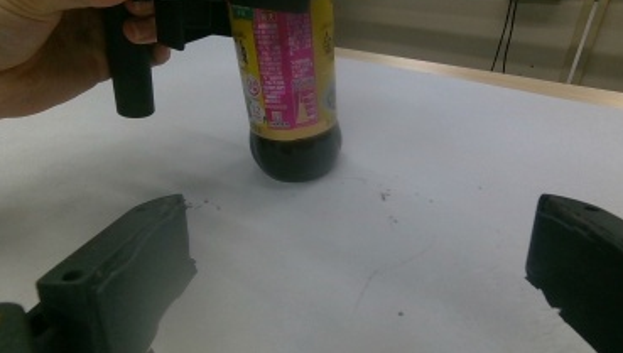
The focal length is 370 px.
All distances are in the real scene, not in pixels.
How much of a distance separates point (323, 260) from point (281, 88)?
0.100 metres

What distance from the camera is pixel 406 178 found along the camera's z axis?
25.3cm

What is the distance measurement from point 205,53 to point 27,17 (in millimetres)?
393

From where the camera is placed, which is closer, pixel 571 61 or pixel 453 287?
pixel 453 287

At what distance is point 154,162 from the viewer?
294 millimetres

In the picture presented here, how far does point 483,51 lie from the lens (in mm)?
1352

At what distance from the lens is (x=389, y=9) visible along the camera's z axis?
147.0 cm

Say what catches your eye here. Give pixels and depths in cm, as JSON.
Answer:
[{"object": "bottle", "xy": [291, 81], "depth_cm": 21.2}]

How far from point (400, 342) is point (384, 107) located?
240 millimetres

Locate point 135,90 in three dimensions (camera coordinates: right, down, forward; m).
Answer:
(-0.110, -0.054, 0.235)

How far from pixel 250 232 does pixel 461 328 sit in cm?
12.4

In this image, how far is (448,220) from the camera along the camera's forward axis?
0.214 meters

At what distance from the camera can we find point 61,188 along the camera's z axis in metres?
0.273

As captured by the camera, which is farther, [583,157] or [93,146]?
[93,146]

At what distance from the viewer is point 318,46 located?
0.209 m

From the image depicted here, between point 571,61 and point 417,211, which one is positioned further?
point 571,61

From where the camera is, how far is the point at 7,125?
37.5 centimetres

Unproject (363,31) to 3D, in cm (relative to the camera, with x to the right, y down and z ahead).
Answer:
(22.7, -62.2, 157.6)
